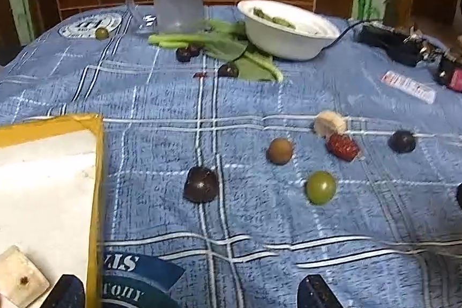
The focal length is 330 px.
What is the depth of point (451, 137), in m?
0.299
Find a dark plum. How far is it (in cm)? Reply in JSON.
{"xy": [201, 183], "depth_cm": 23.5}
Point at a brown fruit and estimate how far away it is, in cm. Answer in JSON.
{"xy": [279, 151], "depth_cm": 26.2}
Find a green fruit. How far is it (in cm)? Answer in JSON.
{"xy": [319, 188], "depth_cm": 23.4}
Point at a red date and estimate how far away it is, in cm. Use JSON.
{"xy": [342, 146], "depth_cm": 26.8}
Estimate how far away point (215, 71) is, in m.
0.400
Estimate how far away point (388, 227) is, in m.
0.219
